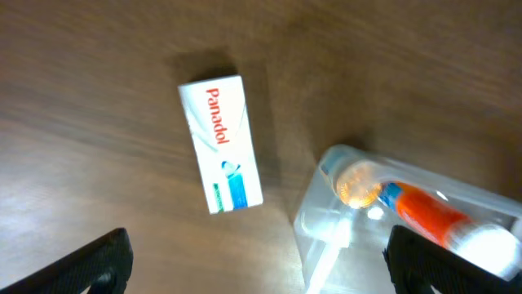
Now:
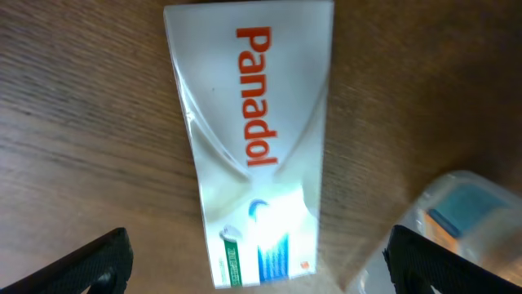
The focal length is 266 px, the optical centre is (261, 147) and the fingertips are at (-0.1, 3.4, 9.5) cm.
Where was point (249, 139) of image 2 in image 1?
[216, 132]
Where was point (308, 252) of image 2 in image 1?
[257, 192]
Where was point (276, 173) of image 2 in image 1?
[230, 147]
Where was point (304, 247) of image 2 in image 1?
[254, 188]
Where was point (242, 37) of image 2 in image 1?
[208, 92]
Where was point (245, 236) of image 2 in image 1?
[222, 179]
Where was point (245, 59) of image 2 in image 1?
[210, 100]
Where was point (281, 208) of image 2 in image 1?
[236, 164]
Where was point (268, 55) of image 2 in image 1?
[219, 98]
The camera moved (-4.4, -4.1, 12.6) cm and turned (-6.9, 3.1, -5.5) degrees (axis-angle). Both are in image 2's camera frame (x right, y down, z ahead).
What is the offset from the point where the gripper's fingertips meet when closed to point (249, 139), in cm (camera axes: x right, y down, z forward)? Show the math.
Same point in image 1: (216, 132)
Lens distortion: small
Corrected for the turn = (216, 132) rotated by (6.9, -3.1, 5.5) degrees = (204, 94)
Parallax in x = 204 − 249 = -45 px
Pixels from centre = 204 − 261 = -57 px
Depth = (focal length × move right − pixels from centre × move ahead) / parallax = (266 × (-4.4) − (-57) × 12.6) / (-45) = (-1170.4 − (-718.2)) / (-45) = -452.2 / (-45) = 10.0 cm
Right of the camera = (x − centre x) × depth / focal length = (249 − 261) × 10.0 / 266 = -0.5 cm
Down from the camera = (y − centre y) × depth / focal length = (139 − 147) × 10.0 / 266 = -0.3 cm
From the fingertips = (right, down, depth) − fingertips = (-0.5, -0.3, 10.0) − (-0.1, 3.4, 9.5) = (-0.4, -3.7, 0.5) cm
Between the fingers? no
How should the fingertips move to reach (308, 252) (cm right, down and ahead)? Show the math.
Same point in image 1: (257, 192)
Lens distortion: small
Corrected for the turn = (257, 192) rotated by (6.9, -3.1, 5.5) degrees = (240, 158)
Parallax in y = 158 − 252 = -94 px
Pixels from centre = 158 − 147 = 11 px
Depth = (focal length × move down − pixels from centre × move ahead) / parallax = (266 × (-4.1) − 11 × 12.6) / (-94) = (-1090.6 − 138.6) / (-94) = -1229.2 / (-94) = 13.1 cm
Right of the camera = (x − centre x) × depth / focal length = (308 − 261) × 13.1 / 266 = 2.3 cm
Down from the camera = (y − centre y) × depth / focal length = (252 − 147) × 13.1 / 266 = 5.2 cm
From the fingertips = (right, down, depth) − fingertips = (2.3, 5.2, 13.1) − (-0.1, 3.4, 9.5) = (2.4, 1.8, 3.6) cm
Between the fingers? no
